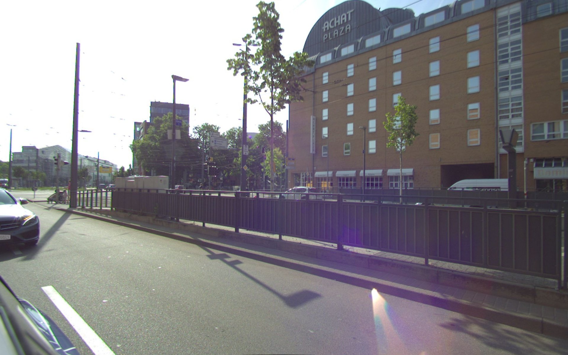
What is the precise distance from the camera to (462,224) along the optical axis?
3.85 meters

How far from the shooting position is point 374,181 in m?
40.8

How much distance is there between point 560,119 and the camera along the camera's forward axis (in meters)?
26.8

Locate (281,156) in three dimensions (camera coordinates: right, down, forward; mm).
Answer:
(338, -4126, 64137)

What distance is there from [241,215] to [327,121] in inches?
1566

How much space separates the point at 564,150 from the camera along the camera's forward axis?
26443 mm

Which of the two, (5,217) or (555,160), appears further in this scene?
(555,160)

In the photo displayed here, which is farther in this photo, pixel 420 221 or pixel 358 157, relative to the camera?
pixel 358 157

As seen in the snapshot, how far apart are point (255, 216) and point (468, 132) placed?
3324 cm

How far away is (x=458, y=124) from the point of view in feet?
106

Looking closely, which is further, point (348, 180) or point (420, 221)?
point (348, 180)

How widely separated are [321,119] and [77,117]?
111 ft

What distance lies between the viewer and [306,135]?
156 ft

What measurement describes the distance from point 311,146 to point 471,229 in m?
42.0

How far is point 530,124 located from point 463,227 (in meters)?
33.0

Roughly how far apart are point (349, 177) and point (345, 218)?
37.3m

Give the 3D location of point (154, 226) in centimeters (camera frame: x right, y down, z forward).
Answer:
(-407, 156, 959)

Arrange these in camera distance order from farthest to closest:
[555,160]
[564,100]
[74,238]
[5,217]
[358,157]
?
1. [358,157]
2. [555,160]
3. [564,100]
4. [74,238]
5. [5,217]

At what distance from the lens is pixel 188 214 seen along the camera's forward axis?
8.47 m

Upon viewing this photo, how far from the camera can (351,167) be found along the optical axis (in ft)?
136

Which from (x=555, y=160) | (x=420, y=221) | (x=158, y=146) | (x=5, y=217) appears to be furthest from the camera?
(x=158, y=146)

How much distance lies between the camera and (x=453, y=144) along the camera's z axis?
3262 cm

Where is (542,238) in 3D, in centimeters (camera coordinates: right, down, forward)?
(298, 69, 334)
